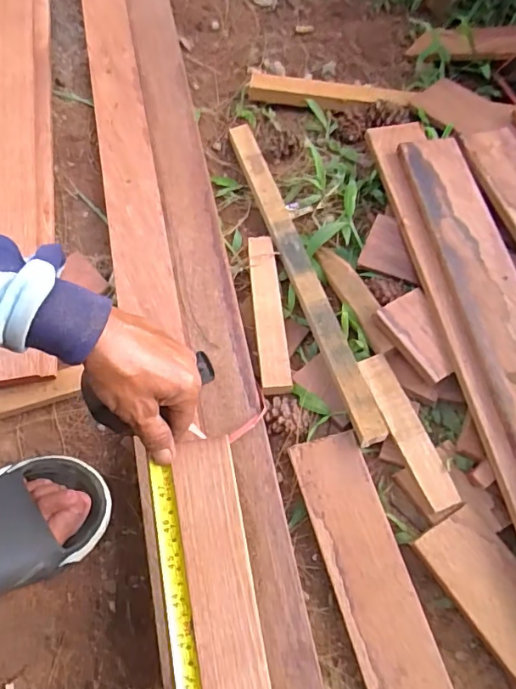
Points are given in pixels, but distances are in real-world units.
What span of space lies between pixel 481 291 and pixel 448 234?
0.242ft

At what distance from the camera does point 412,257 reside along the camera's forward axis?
1.775 feet

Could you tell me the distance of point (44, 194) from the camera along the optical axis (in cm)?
57.6

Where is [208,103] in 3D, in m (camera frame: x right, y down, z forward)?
(-0.073, -0.337, 0.708)

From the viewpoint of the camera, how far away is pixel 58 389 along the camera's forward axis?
0.490 m

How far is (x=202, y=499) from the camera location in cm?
36.2

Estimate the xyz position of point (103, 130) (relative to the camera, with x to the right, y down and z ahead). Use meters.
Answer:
(-0.199, -0.271, 0.627)

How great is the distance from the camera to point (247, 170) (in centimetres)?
63.3

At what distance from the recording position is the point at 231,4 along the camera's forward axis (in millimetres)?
809

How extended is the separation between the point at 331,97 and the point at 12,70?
422 mm

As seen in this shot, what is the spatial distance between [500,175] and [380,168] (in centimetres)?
12.6

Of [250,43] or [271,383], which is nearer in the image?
[271,383]

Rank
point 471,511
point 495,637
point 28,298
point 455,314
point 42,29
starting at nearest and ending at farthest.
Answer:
point 28,298 → point 495,637 → point 471,511 → point 455,314 → point 42,29

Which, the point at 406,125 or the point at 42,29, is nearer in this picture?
the point at 406,125

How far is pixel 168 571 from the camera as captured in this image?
0.344 meters

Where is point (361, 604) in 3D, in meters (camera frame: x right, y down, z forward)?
(0.086, 0.219, 0.414)

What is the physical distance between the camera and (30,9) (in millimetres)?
721

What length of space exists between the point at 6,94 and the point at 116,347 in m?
0.508

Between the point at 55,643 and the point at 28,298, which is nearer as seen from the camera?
the point at 28,298

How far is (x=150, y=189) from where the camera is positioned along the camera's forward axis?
0.589 m

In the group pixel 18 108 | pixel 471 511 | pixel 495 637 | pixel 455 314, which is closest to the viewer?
pixel 495 637

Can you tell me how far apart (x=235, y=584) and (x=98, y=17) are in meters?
0.788

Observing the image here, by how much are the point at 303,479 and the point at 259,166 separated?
391mm
